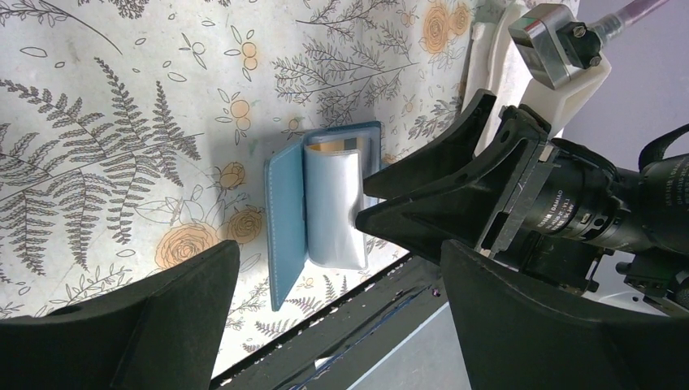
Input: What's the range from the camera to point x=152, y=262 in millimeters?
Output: Close to 214 mm.
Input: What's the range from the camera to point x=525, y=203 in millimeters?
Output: The depth is 209 mm.
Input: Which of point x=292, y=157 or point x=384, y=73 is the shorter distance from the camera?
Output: Pretty sure it's point x=292, y=157.
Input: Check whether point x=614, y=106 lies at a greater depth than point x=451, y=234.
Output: Yes
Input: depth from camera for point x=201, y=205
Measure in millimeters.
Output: Its depth is about 226 mm.
